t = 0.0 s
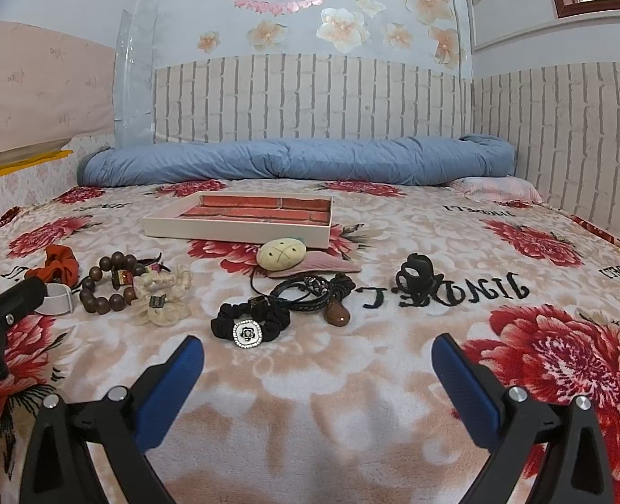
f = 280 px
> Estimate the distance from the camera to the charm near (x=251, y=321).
The depth is 21.6 centimeters.
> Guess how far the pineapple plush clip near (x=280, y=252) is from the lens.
I'd say 31.9 centimeters.
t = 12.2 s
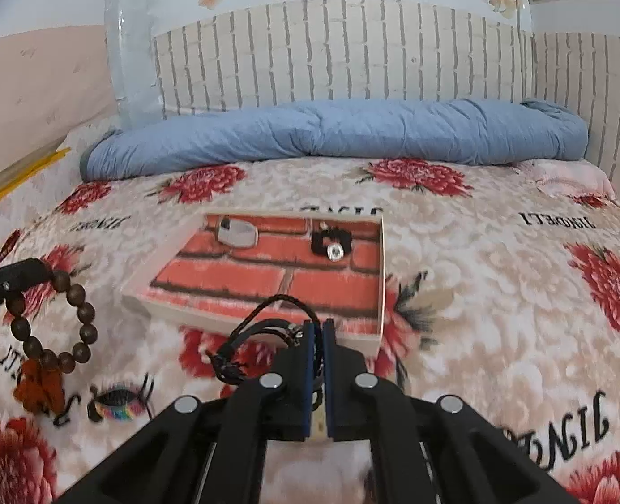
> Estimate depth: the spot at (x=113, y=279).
The depth is 38.0 centimeters.
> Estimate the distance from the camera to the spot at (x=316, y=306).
I'd estimate 32.1 centimeters.
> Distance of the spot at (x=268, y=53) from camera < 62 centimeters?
No
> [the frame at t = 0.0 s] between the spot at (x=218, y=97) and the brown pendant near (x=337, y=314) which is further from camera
The spot at (x=218, y=97), it's more distant.
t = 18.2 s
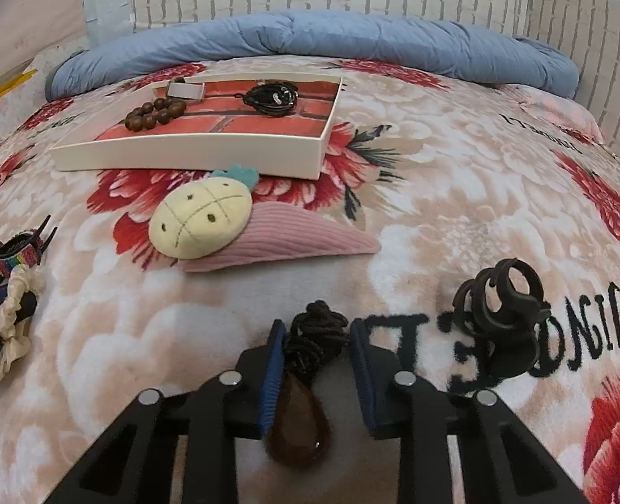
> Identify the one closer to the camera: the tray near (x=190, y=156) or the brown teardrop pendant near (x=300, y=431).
the brown teardrop pendant
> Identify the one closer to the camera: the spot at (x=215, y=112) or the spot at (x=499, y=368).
The nearer one is the spot at (x=499, y=368).
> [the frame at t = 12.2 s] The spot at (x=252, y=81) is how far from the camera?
It's 103.6 centimeters away.
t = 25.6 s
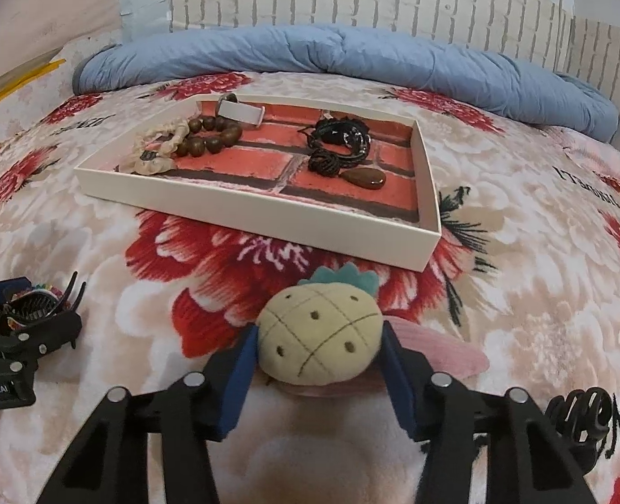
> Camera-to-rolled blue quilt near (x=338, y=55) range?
Looks like 58.1 centimeters.
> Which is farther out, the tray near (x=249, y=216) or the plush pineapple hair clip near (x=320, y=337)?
The tray is the farther one.
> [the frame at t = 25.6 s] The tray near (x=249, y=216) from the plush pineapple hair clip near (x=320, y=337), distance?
Around 10.3 centimeters.
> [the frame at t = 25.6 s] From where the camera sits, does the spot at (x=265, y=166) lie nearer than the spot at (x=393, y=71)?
Yes
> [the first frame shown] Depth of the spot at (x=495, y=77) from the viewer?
99.5 centimeters.
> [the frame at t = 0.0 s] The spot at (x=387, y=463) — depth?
Around 11.3 centimeters.
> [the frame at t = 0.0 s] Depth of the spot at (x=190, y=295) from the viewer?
Around 28.3 centimeters.
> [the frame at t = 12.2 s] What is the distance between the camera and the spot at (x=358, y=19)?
It's 83.5 centimeters away.
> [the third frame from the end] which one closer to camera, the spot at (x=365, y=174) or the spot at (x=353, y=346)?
It's the spot at (x=353, y=346).
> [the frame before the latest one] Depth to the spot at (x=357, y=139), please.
26.6 centimeters or so.
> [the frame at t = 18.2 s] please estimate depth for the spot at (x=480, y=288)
Approximately 10.7 centimeters.
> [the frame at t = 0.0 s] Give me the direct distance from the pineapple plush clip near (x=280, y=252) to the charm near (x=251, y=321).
Best guess: 11.8 centimeters.
